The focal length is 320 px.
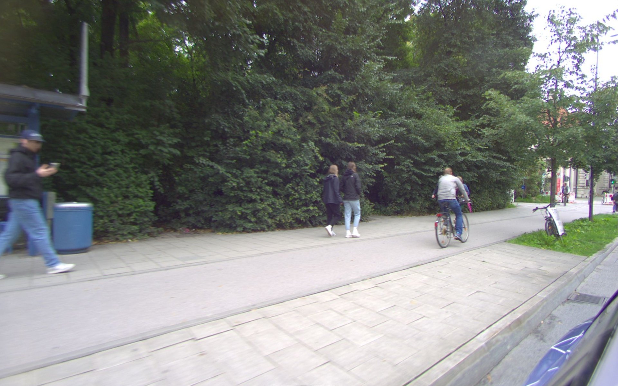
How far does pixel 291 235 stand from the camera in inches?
308

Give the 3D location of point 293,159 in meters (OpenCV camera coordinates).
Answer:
(-0.33, -0.79, 8.86)

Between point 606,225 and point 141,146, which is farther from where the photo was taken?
point 606,225

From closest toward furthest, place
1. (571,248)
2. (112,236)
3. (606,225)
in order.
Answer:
(112,236) → (571,248) → (606,225)

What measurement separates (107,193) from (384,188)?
10441mm

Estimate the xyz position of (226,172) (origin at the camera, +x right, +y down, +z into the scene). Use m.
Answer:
(-1.92, -0.39, 7.80)

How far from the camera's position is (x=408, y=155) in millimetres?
13815

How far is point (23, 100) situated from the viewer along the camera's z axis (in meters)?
4.73

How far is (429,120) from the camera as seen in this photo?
14.3m

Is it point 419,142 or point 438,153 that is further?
point 438,153

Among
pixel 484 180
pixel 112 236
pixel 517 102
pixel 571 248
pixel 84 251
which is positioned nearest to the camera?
pixel 84 251

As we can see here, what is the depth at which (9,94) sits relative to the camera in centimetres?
459

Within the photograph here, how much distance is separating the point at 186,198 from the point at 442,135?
11.0m

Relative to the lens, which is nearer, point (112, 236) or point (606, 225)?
point (112, 236)

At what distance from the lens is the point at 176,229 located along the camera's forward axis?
8.31 metres

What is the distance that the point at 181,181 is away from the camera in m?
8.34

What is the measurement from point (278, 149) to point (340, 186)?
8.32ft

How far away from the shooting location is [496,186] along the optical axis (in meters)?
18.6

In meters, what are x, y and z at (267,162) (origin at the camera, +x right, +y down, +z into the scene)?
(-1.03, -0.73, 8.97)

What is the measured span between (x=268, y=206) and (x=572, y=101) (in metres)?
8.13

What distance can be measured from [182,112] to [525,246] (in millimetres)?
9352

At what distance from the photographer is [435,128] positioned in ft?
45.3

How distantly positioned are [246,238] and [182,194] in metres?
2.52
